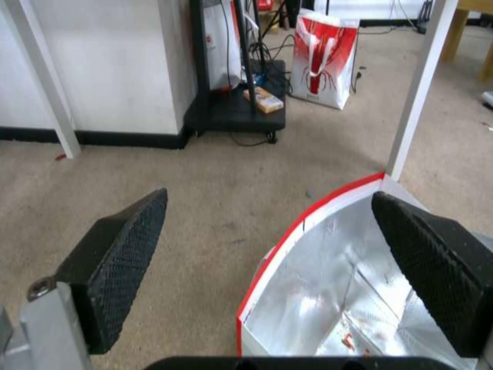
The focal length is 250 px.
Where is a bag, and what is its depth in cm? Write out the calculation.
Pixel: (324, 39)
Endpoints: (293, 55), (353, 63)
Size in the image = √((353 - 293)² + (63 - 55)²) = 61 px
Physical size ≈ 27.9 cm
Depth = focal length · physical size / size in the image = 250 · 27.9 / 61 = 114.3 cm
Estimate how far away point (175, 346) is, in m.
0.482
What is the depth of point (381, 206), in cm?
11.2
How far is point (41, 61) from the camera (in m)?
0.823
